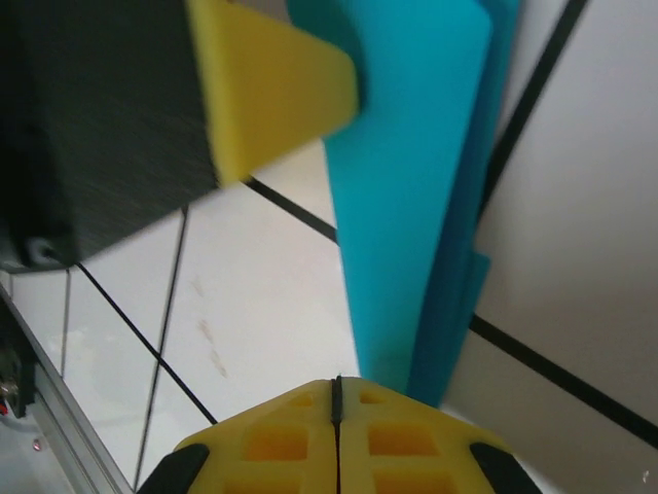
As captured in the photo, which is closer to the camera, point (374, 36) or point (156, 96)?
point (156, 96)

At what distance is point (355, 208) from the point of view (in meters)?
0.106

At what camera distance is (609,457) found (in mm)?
81

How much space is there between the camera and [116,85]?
7.2cm

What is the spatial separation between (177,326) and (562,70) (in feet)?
0.529

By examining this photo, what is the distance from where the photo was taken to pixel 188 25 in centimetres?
6.9

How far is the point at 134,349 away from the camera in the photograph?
20.3cm

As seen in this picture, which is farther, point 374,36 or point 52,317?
point 52,317

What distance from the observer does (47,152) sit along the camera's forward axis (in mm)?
78

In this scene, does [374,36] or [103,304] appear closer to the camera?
[374,36]

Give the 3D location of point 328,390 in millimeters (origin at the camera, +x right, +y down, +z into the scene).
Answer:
(0, 28, 82)

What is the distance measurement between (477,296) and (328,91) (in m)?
0.057

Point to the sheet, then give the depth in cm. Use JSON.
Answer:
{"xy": [411, 154], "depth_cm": 9.5}

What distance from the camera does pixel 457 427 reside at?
6.8cm

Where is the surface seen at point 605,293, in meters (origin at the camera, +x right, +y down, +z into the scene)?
(0.053, 0.008, 0.077)

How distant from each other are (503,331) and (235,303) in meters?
0.092

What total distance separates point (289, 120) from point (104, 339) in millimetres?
197

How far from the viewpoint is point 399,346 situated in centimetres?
10.3
